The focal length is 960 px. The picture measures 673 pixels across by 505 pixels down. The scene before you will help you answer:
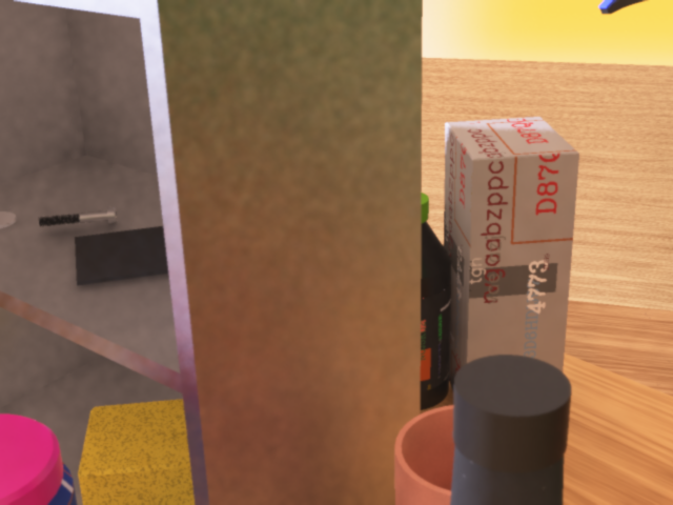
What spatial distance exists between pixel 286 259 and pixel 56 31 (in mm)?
296

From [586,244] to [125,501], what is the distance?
243.5 centimetres

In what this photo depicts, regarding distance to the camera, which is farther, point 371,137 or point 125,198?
point 125,198

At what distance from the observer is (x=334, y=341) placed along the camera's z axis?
0.455 metres

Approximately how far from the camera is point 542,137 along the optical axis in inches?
23.47

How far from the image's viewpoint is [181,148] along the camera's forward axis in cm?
34.9

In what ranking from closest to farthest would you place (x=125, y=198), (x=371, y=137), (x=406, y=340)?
(x=371, y=137) → (x=406, y=340) → (x=125, y=198)

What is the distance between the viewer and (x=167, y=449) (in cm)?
53.7

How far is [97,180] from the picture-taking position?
609 mm

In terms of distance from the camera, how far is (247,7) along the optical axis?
1.175 ft

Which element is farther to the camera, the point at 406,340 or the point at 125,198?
the point at 125,198

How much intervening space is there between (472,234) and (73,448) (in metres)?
0.284

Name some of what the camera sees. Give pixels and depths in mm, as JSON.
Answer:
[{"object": "bolt", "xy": [80, 218], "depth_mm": 536}, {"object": "box", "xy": [508, 238], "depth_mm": 586}, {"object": "tile", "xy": [120, 255], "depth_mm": 497}]

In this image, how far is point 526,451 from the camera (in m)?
0.242

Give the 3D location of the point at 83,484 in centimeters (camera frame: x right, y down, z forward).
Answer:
(-13.7, 12.6, 52.2)

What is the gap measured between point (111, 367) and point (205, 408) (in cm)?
32.2

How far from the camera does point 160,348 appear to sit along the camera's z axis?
1.348 feet

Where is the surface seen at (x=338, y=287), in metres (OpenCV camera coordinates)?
(0.001, 0.016, 0.446)
